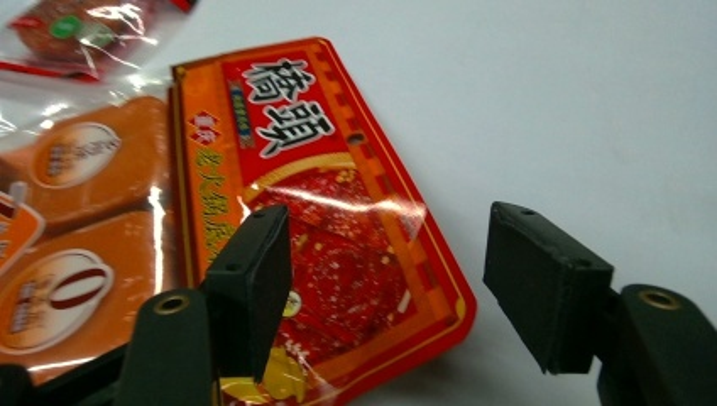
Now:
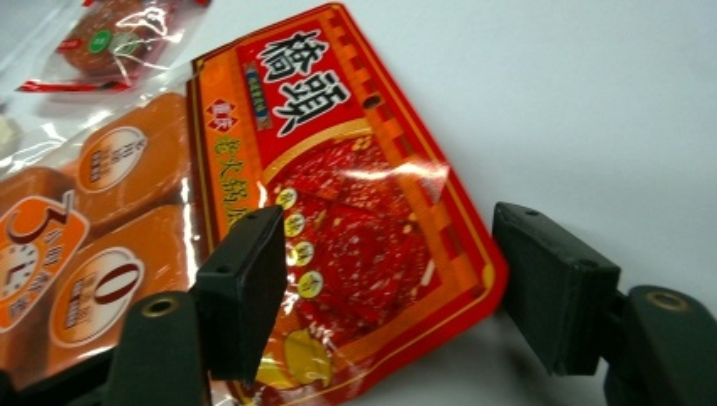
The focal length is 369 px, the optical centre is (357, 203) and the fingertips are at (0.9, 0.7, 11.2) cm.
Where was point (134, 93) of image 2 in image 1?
[102, 88]
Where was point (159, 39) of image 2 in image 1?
[136, 38]
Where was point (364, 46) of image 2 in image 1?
[349, 85]
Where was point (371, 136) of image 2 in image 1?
[354, 170]
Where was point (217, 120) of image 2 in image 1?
[199, 132]
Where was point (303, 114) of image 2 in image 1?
[287, 139]
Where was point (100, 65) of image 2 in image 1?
[62, 51]
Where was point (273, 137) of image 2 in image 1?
[255, 157]
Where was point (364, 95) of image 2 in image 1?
[348, 131]
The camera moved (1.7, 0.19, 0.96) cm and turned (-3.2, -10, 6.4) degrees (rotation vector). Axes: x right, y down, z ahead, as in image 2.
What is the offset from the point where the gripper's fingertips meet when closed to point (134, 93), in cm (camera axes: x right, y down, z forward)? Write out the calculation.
In image 1: (102, 88)
Lens distortion: small
Corrected for the turn = (102, 88) rotated by (3.2, 10, -6.4) degrees = (174, 101)
Disparity in x = 174 − 134 = 40 px
Pixels from centre = 174 − 357 = -183 px
Depth = (focal length × move right − pixels from centre × move ahead) / disparity = (369 × 1.7 − (-183) × 0.96) / 40 = (627.3 − (-175.68)) / 40 = 802.98 / 40 = 20.1 cm
Right of the camera ≈ -12.3 cm
Down from the camera ≈ -6.0 cm
From the fingertips = (right, down, depth) − fingertips = (-12.3, -6.0, 20.1) − (0.9, 0.7, 11.2) = (-13.2, -6.7, 8.9) cm
Between the fingers? no
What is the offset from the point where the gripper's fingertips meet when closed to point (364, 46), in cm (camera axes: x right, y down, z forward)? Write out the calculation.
In image 1: (349, 85)
Lens distortion: small
Corrected for the turn = (349, 85) rotated by (3.2, 10, -6.4) degrees = (399, 59)
Disparity in x = 399 − 364 = 35 px
Pixels from centre = 399 − 357 = 42 px
Depth = (focal length × move right − pixels from centre × move ahead) / disparity = (369 × 1.7 − 42 × 0.96) / 35 = (627.3 − 40.32) / 35 = 586.98 / 35 = 16.8 cm
Right of the camera = (x − centre x) × depth / focal length = (364 − 357) × 16.8 / 369 = 0.3 cm
Down from the camera = (y − centre y) × depth / focal length = (46 − 203) × 16.8 / 369 = -7.1 cm
From the fingertips = (right, down, depth) − fingertips = (0.3, -7.1, 16.8) − (0.9, 0.7, 11.2) = (-0.6, -7.8, 5.6) cm
Between the fingers? no
